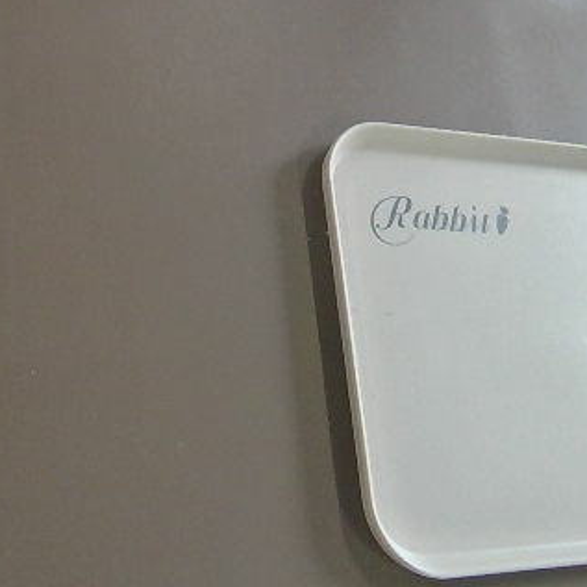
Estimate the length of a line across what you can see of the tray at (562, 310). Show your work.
Actual size ~ 22.2 cm
Edges: (544, 143), (586, 562)
Size in the image = sqrt((586 - 544)**2 + (562 - 143)**2) = 421 px
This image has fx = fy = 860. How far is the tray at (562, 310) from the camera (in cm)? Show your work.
Distance = focal length * actual size / size in the image = 860 * 22.2 / 421 = 45.3 cm
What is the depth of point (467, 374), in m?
0.423
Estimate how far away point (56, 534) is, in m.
0.335
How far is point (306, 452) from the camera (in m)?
0.382
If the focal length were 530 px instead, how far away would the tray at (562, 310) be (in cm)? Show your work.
Distance = focal length * actual size / size in the image = 530 * 22.2 / 421 = 27.9 cm
